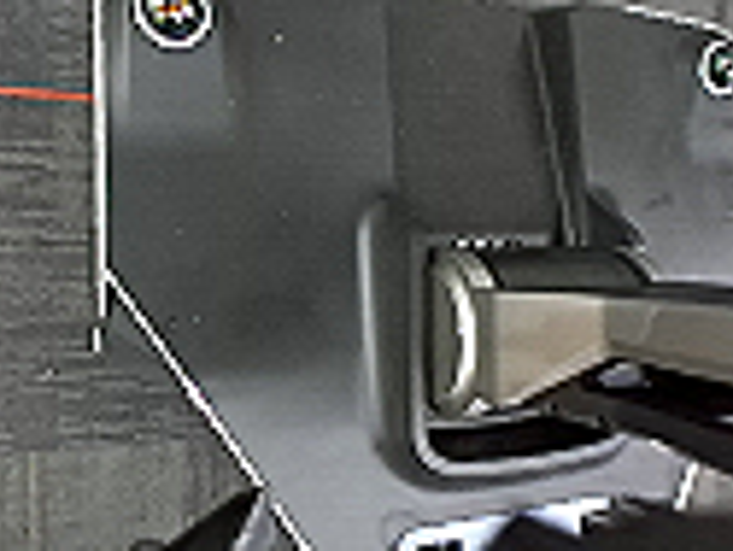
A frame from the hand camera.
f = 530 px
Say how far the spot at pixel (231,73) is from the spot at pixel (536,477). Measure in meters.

0.416m

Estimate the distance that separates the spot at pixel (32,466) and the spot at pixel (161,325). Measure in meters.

0.395m

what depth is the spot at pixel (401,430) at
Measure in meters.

0.410m

